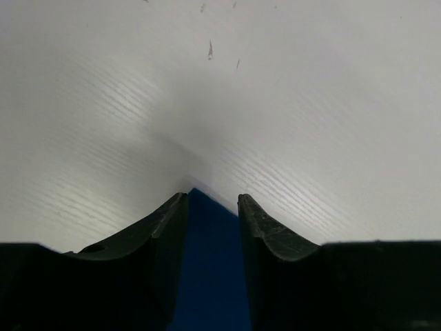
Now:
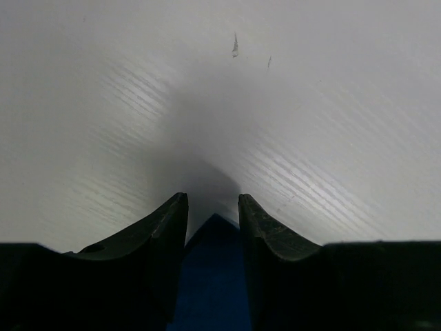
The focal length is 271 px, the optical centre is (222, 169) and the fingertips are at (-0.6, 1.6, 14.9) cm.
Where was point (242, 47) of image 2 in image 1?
[216, 52]
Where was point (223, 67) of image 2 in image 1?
[200, 67]
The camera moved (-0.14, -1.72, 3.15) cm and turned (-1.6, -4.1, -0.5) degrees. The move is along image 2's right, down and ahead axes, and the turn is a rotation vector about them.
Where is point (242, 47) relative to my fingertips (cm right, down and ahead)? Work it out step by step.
Match in image 1: (216, 52)
Lens distortion: small
Without the rotation = (216, 52) rotated by (1.6, 4.1, 0.5) degrees = (237, 43)
Shift in x = 237 - 242 = -5 px, too small to triangulate
Depth by eye ≈ 13.8 cm
Right of the camera = (x - centre x) × depth / focal length = (242 - 222) × 13.8 / 271 = 1.0 cm
Down from the camera = (y - centre y) × depth / focal length = (47 - 169) × 13.8 / 271 = -6.2 cm
Offset = (right, down, depth) - fingertips = (1.0, -6.2, 13.8) - (-0.6, 1.6, 14.9) = (1.6, -7.8, -1.1) cm
Between the fingers? no
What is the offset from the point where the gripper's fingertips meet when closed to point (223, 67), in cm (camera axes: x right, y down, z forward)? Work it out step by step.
Match in image 1: (200, 67)
Lens distortion: small
Without the rotation = (200, 67) rotated by (1.6, 4.1, 0.5) degrees = (220, 58)
Shift in y = 58 - 67 = -9 px, too small to triangulate
Depth by eye ≈ 13.9 cm
Right of the camera = (x - centre x) × depth / focal length = (223 - 222) × 13.9 / 271 = 0.1 cm
Down from the camera = (y - centre y) × depth / focal length = (67 - 169) × 13.9 / 271 = -5.2 cm
Offset = (right, down, depth) - fingertips = (0.1, -5.2, 13.9) - (-0.6, 1.6, 14.9) = (0.7, -6.8, -1.0) cm
Between the fingers? no
